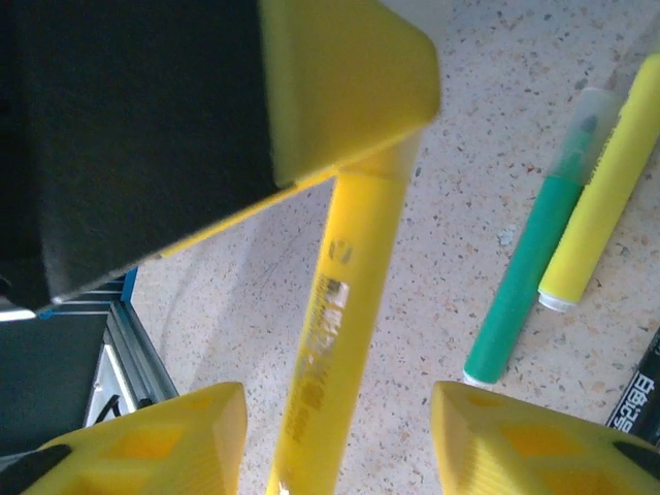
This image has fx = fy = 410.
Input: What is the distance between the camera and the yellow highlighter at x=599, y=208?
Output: 0.150m
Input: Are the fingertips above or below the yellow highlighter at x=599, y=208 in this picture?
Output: Below
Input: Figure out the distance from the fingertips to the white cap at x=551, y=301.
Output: 0.110m
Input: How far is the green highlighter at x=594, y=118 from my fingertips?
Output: 0.151m
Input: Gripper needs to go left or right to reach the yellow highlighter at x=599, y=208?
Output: Right
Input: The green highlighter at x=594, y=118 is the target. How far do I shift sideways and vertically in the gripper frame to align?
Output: Right: 0.103m, then up: 0.049m
